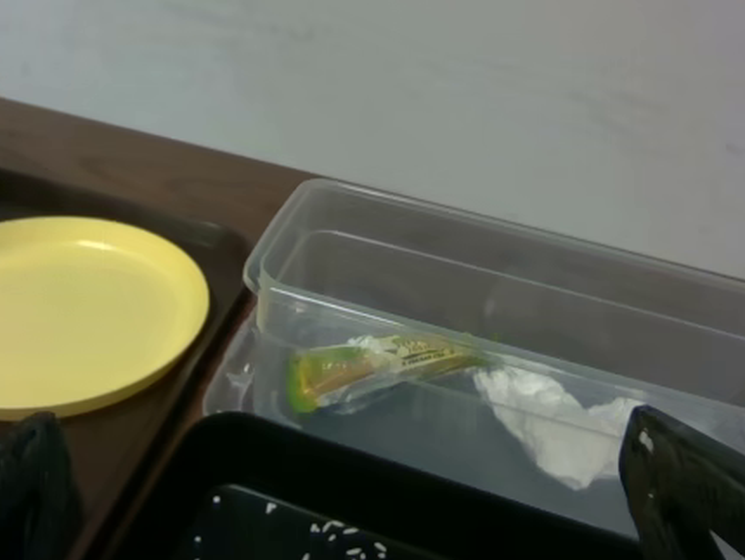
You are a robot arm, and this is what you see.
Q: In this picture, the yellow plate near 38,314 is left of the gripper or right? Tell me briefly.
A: To bring the tool in line with the yellow plate near 38,314, nudge it left.
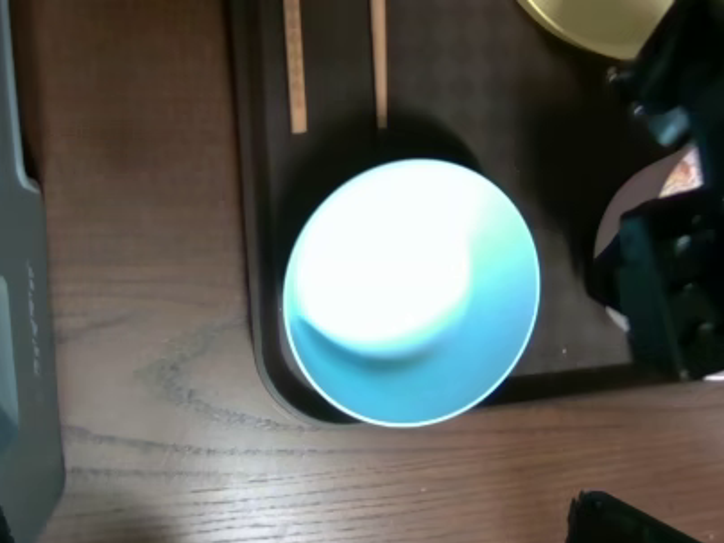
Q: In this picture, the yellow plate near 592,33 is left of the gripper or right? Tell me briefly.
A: To bring the tool in line with the yellow plate near 592,33, nudge it right.
